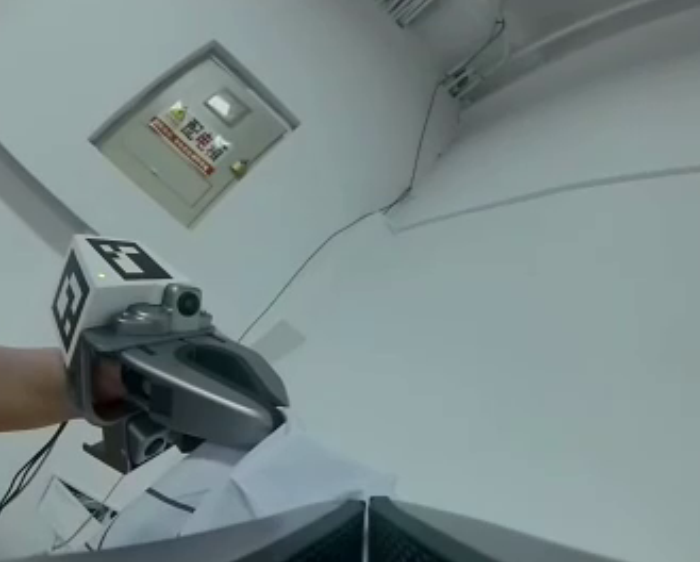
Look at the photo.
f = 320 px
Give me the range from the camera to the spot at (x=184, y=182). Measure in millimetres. About 1074 mm
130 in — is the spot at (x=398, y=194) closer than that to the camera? Yes
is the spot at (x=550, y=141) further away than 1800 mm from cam No
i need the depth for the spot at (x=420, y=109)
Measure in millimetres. About 1464 mm
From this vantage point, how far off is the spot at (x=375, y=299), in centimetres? About 84.9 cm
